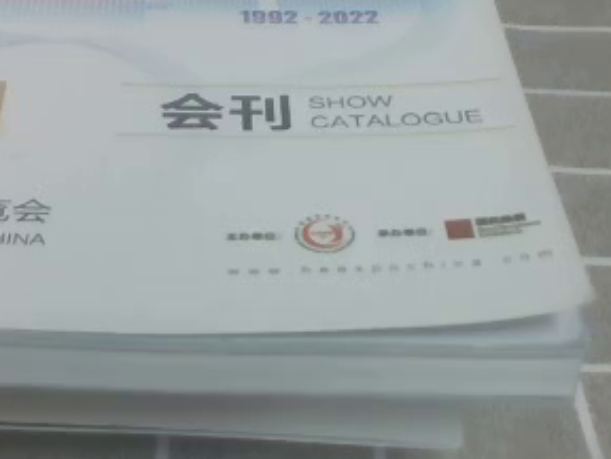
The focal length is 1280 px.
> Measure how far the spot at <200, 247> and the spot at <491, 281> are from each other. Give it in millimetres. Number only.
50
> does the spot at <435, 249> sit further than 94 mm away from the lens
Yes.
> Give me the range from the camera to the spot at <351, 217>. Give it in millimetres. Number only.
231
